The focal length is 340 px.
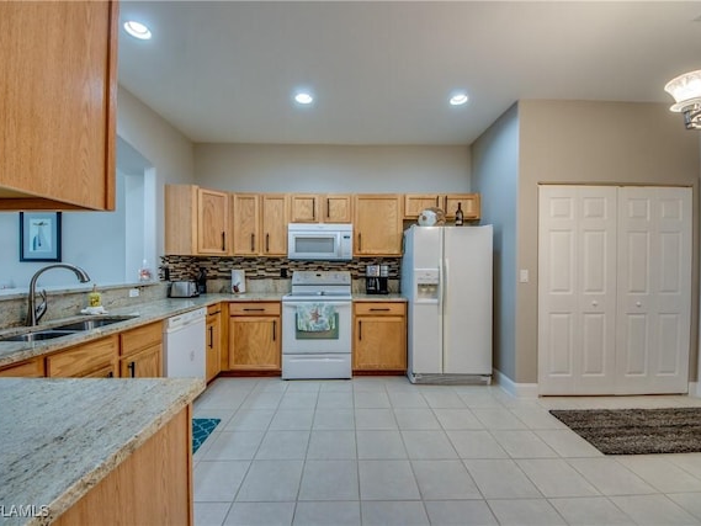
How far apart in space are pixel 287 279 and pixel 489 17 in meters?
3.34

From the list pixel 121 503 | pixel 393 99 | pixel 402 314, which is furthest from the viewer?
pixel 402 314

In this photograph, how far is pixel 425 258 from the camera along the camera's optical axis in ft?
11.6

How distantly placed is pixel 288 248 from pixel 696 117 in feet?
11.5

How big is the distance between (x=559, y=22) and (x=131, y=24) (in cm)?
271

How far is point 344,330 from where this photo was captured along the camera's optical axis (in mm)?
3716

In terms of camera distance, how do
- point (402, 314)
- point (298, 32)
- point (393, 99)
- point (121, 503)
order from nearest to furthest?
point (121, 503) < point (298, 32) < point (393, 99) < point (402, 314)

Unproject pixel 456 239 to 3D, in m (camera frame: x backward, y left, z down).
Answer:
(-3.51, -1.11, -0.24)

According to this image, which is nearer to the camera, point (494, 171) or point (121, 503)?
point (121, 503)

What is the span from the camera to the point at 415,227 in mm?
3576

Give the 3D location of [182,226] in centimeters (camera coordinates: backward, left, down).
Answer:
(-378, 184, -41)

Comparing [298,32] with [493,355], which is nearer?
[298,32]

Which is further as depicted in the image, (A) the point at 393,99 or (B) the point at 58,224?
(B) the point at 58,224

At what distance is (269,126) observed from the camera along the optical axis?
378cm

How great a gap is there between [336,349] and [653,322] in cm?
311

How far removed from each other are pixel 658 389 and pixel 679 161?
218cm

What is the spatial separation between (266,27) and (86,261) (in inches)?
139

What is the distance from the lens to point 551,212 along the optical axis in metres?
3.13

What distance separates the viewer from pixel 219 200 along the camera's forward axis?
401cm

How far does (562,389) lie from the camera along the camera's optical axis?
10.3ft

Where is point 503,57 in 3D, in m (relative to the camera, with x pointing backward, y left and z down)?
(-2.47, -1.13, -1.52)

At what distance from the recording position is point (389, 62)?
2.53 meters

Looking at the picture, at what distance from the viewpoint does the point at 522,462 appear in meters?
2.17
